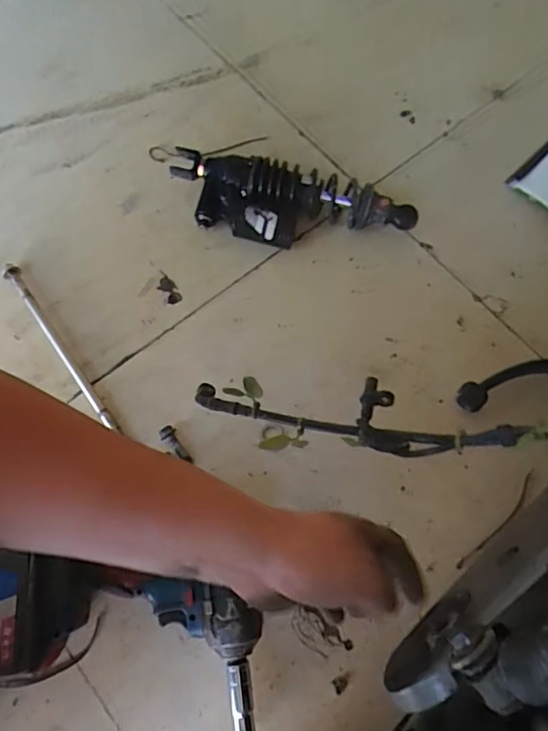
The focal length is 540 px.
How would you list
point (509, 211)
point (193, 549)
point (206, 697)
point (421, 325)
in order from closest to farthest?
point (193, 549) < point (206, 697) < point (421, 325) < point (509, 211)

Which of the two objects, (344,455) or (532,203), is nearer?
(344,455)

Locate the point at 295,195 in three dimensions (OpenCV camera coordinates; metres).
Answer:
(0.027, -0.210, 0.663)

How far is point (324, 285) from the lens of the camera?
26.06 inches

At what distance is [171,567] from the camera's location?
0.321 m

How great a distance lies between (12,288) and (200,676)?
46.6 centimetres

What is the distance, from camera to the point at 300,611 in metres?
0.535

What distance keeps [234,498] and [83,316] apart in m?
0.401

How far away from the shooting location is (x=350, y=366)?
2.053 ft

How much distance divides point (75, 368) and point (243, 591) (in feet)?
1.204

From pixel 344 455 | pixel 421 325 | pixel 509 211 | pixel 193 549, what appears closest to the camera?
pixel 193 549

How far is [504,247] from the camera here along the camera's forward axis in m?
0.690

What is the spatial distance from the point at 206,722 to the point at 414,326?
1.542ft

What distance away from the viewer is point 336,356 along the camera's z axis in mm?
633

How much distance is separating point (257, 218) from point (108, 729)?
0.553 m

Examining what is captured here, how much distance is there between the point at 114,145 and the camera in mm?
725

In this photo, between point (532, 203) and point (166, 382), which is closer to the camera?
point (166, 382)

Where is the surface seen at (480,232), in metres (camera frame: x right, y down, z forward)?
(0.272, -0.175, 0.704)

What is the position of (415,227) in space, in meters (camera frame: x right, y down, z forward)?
(0.179, -0.175, 0.679)

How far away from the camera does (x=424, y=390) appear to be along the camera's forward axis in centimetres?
62.1

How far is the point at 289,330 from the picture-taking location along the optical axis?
0.641 metres

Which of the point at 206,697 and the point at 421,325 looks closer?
the point at 206,697

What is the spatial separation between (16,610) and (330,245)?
51.4 cm
